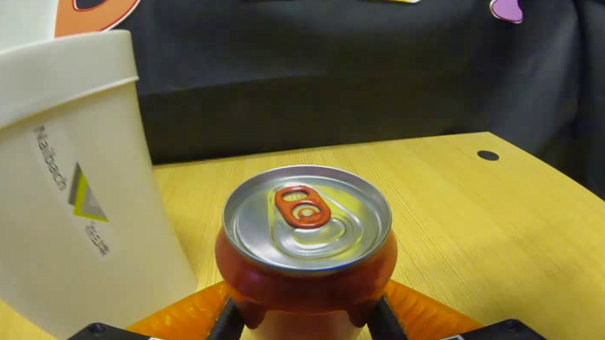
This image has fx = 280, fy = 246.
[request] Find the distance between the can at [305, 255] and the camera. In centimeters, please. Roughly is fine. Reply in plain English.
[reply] 8cm or so.
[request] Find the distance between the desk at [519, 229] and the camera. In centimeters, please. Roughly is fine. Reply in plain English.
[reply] 31cm or so.
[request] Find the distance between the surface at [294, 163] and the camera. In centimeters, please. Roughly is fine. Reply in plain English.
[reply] 53cm or so.
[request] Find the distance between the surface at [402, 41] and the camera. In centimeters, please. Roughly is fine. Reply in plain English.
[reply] 46cm or so.
